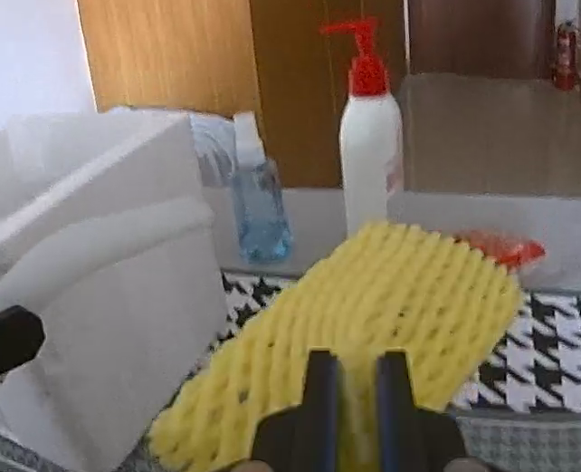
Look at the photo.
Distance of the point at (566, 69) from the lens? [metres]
3.172 metres

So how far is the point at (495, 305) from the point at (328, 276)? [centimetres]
5.0 centimetres

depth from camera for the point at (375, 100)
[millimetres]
367 millimetres

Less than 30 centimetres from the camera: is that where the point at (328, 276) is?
yep

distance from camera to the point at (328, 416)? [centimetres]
9.7 centimetres

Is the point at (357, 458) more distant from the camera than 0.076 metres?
yep

